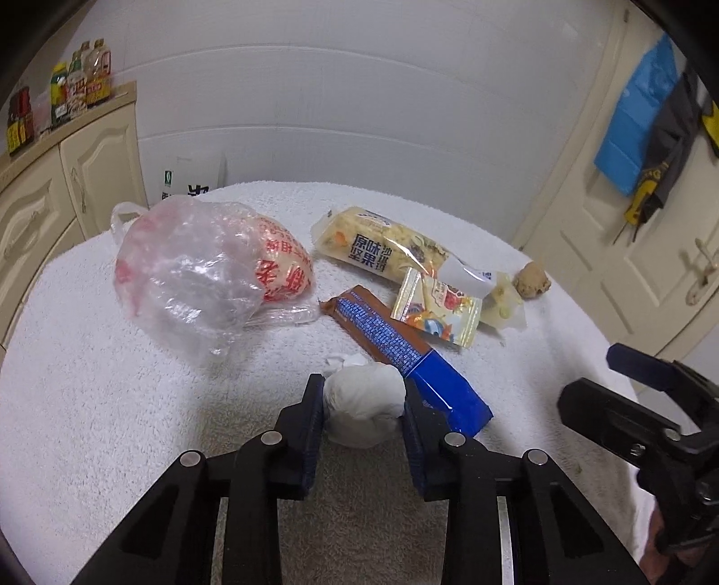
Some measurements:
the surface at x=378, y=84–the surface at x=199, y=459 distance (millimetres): 839
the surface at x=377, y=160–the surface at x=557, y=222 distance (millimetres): 708
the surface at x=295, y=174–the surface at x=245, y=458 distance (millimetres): 866
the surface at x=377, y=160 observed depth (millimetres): 749
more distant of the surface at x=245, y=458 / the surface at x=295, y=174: surface at x=295, y=174
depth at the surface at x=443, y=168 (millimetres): 752
